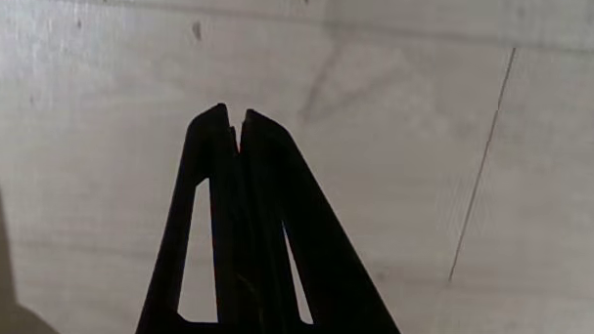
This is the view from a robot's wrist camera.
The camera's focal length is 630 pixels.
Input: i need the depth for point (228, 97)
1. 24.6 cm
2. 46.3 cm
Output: 2.
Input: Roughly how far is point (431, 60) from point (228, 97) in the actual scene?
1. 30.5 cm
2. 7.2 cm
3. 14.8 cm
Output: 3.
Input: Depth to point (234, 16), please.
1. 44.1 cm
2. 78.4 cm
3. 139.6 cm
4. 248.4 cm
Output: 1.
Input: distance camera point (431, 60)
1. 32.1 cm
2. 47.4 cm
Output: 2.
